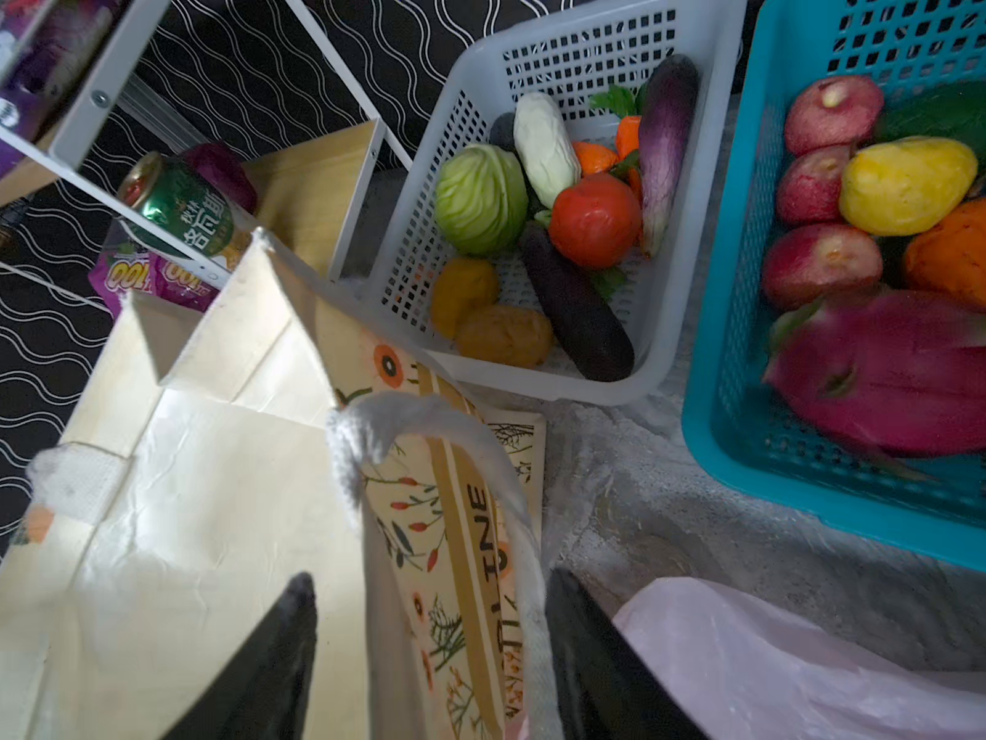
[INFO] small green can pixel: <183, 211>
[INFO] left or right the pink dragon fruit at <898, 371>: Right.
[INFO] the teal plastic basket at <719, 383> side relative to gripper (left/right): Right.
